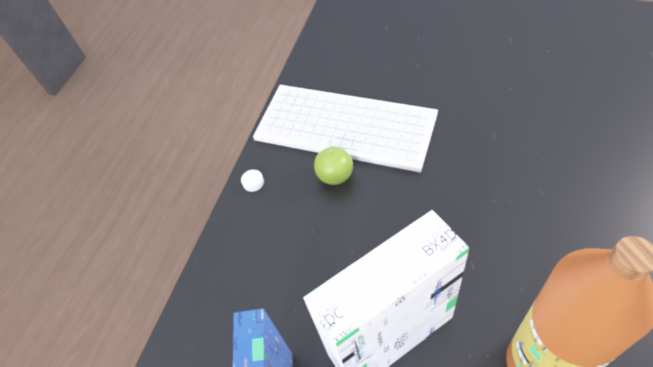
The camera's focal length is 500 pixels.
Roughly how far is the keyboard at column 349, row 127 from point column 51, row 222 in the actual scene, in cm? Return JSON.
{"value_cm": 148.0}
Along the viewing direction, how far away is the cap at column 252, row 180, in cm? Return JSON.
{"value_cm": 83.6}
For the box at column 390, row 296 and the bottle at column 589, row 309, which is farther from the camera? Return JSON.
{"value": "box"}
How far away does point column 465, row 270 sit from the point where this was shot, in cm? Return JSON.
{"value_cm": 71.5}
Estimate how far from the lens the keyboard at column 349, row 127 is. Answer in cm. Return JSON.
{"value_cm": 87.0}
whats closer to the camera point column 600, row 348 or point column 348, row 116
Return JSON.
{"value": "point column 600, row 348"}
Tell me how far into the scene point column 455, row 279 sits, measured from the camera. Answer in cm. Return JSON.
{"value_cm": 55.7}
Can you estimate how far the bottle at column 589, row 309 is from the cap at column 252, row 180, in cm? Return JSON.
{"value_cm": 55.3}
